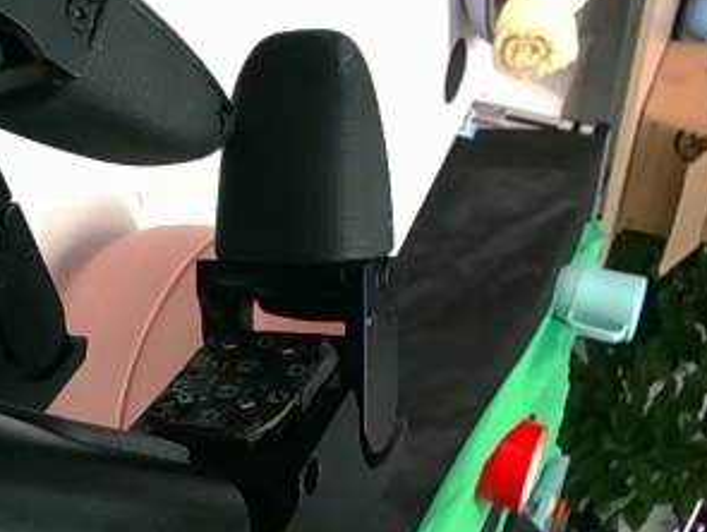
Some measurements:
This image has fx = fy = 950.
The surface at (466, 461): less than 200 cm from camera?
A. No
B. Yes
B. Yes

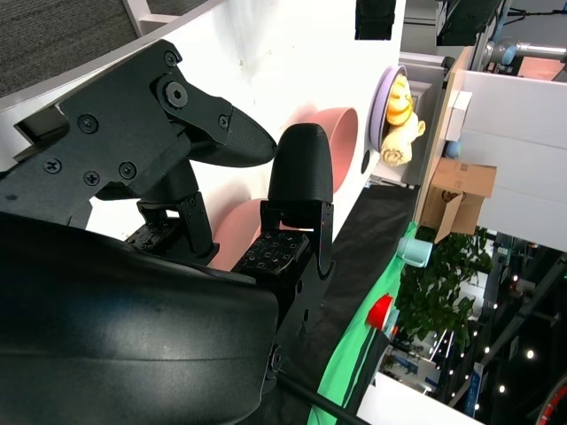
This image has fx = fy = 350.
The surface at (475, 204): less than 110 cm from camera?
A. Yes
B. No
B. No

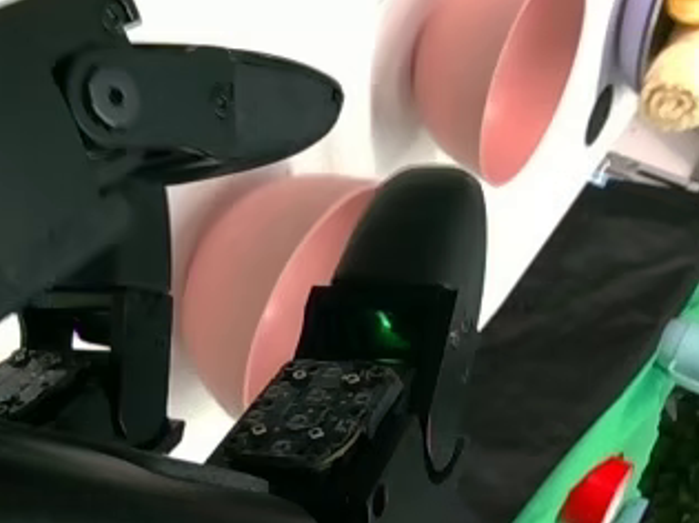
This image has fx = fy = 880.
The surface at (695, 244): less than 170 cm from camera?
A. No
B. Yes
B. Yes

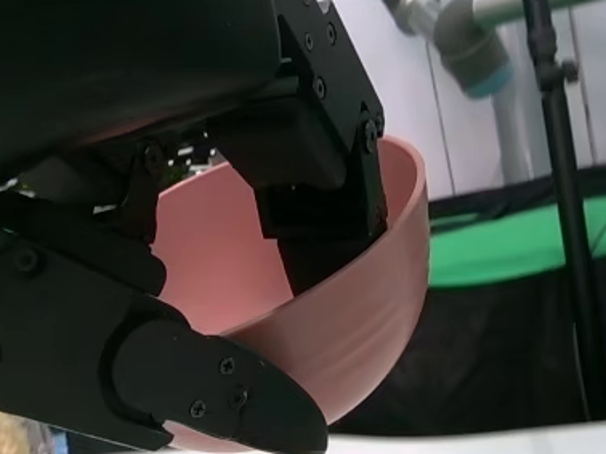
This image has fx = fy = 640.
The surface at (464, 312): less than 100 cm from camera?
A. No
B. Yes
B. Yes

